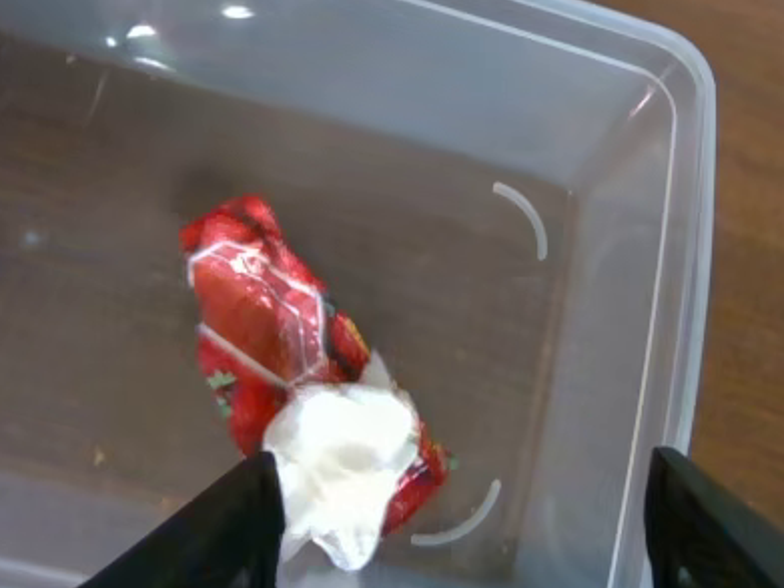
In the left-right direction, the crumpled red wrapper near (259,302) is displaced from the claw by 2.6 inches to the left.
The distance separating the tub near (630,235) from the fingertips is 5.3 inches.
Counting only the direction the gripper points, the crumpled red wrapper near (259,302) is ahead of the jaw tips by 4.2 inches.
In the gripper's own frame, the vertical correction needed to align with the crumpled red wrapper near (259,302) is 1.3 inches down.
